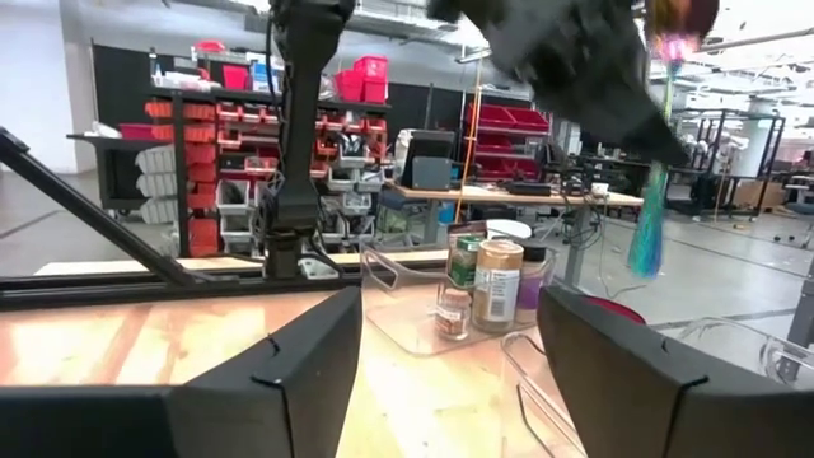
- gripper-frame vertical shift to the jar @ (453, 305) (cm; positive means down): 21.0
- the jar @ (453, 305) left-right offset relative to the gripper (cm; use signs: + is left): -4.4
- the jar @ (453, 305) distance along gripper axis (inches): 13.8
